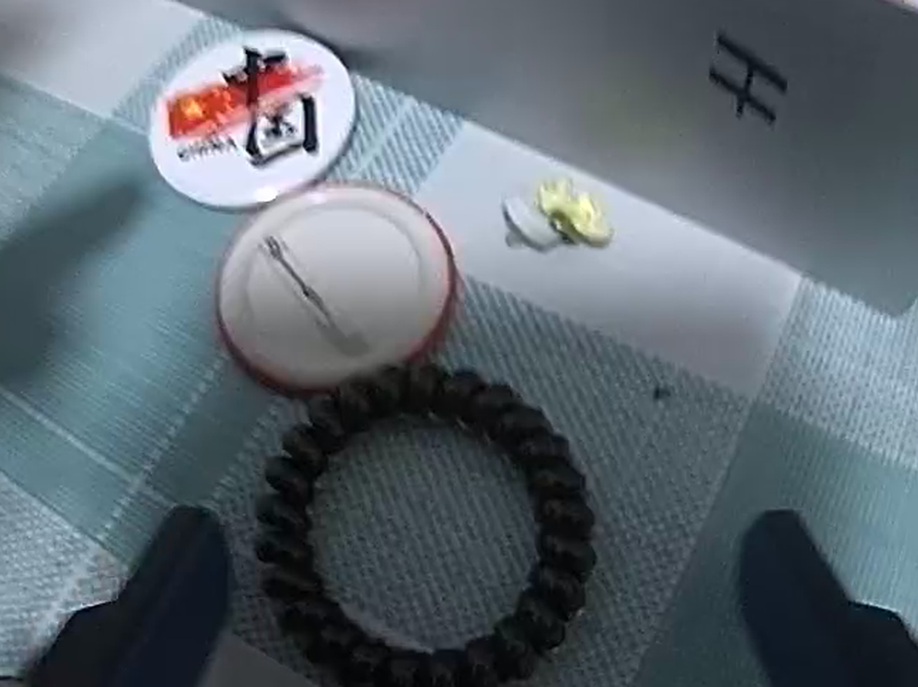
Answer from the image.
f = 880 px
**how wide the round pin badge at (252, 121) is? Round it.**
To grasp the round pin badge at (252, 121), the gripper must open about 4 cm.

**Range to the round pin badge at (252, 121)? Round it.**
The round pin badge at (252, 121) lies at roughly 17 cm from the camera.

